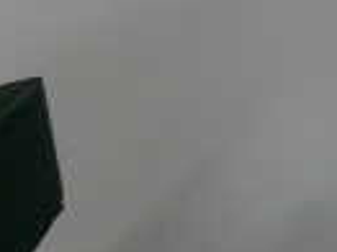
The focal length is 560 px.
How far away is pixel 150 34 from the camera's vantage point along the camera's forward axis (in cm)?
15.7

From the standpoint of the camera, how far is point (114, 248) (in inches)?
5.10

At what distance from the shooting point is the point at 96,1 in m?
0.165

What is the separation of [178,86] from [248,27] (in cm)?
2.7

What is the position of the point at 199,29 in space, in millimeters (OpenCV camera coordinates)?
(9, -27, 157)

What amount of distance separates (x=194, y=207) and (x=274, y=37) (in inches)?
2.12

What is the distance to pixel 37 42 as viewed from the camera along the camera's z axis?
159 mm

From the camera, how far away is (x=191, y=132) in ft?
0.465

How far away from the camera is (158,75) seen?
0.150 metres

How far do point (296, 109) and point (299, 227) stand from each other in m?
0.032

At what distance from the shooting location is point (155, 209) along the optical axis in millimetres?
133

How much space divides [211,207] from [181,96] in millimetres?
31

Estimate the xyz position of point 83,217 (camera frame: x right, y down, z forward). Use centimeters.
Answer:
(-1.9, 2.1, 13.4)

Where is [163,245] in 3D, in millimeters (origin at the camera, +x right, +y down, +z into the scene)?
(-1, 27, 129)

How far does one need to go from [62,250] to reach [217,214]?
0.035 metres

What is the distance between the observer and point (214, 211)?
13.1cm

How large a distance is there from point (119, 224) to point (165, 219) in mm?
10

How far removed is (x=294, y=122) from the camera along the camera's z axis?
0.140 metres
